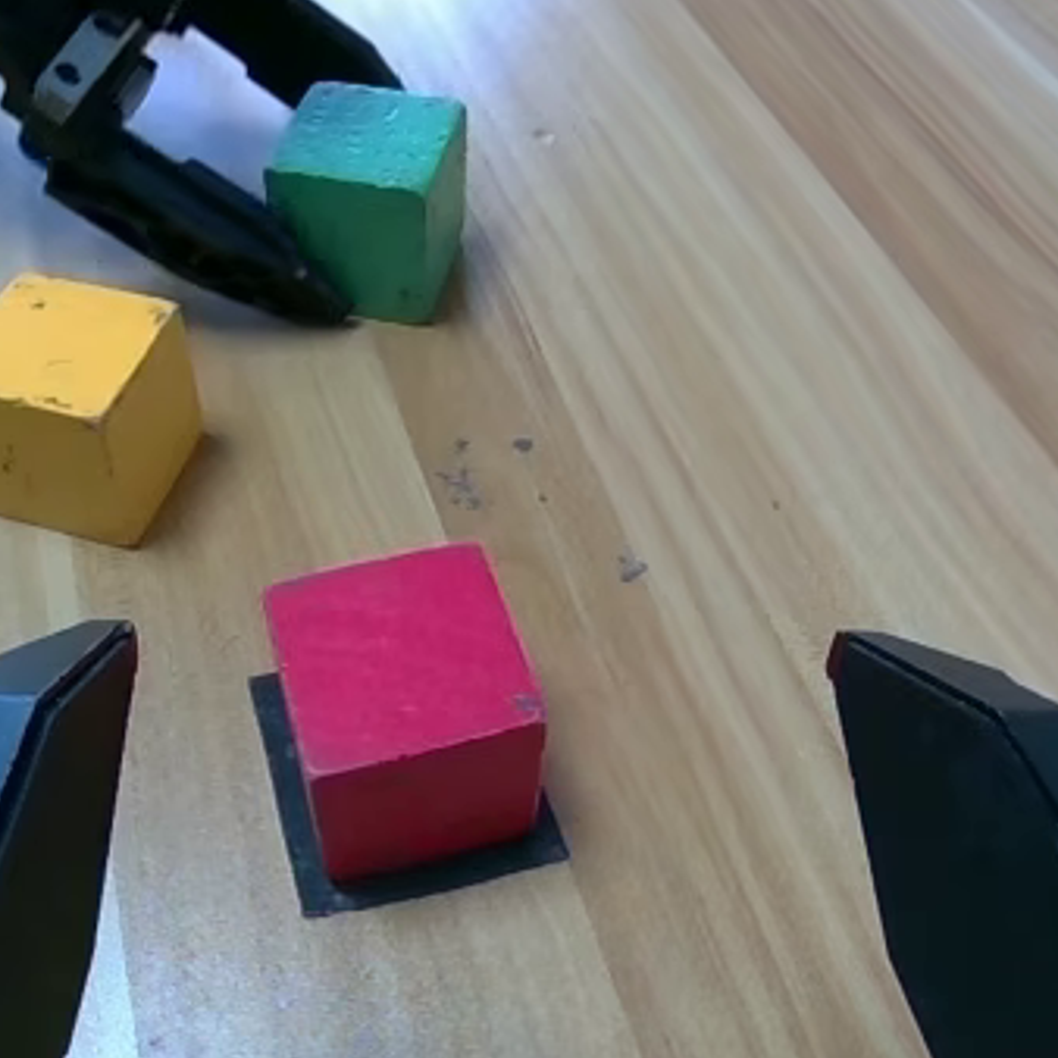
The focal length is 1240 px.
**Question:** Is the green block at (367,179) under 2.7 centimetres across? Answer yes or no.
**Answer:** No.

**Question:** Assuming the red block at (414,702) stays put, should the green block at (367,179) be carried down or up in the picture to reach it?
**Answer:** Down.

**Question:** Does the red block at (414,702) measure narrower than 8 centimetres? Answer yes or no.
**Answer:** Yes.

